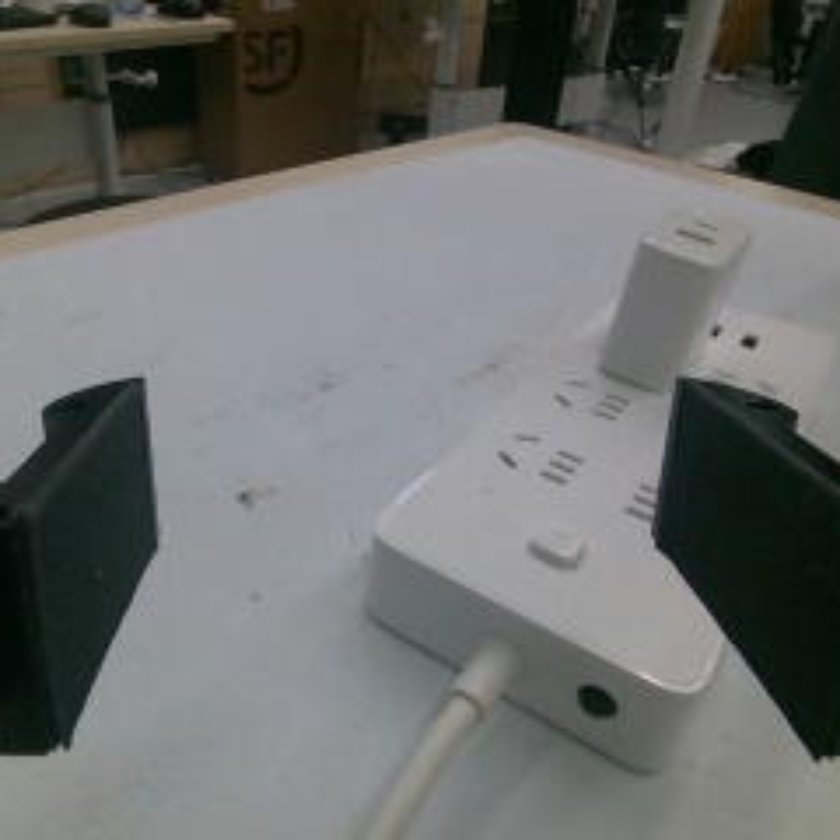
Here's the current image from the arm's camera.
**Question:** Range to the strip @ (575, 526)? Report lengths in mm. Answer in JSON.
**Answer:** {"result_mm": 203}

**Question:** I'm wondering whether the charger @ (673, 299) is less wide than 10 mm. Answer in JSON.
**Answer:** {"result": false}

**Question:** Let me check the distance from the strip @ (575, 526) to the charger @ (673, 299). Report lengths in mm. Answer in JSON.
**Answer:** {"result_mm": 92}

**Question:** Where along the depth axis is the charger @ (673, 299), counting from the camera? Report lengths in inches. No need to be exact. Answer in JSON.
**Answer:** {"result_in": 10}

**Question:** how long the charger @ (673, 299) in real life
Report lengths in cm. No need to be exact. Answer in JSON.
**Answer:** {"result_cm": 6}

